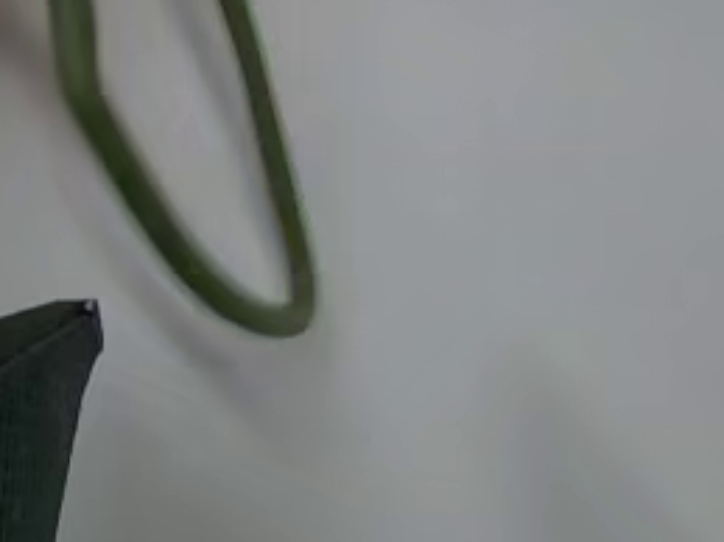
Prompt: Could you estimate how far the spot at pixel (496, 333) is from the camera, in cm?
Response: 17.6 centimeters

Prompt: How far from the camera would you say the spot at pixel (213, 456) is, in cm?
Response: 15.0 centimeters

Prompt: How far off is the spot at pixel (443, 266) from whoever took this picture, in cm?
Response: 17.6 centimeters

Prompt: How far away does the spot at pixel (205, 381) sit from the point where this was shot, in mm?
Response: 154 millimeters

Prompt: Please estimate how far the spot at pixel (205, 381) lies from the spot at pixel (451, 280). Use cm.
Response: 4.4 centimeters

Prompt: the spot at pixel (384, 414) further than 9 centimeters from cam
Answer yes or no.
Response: yes

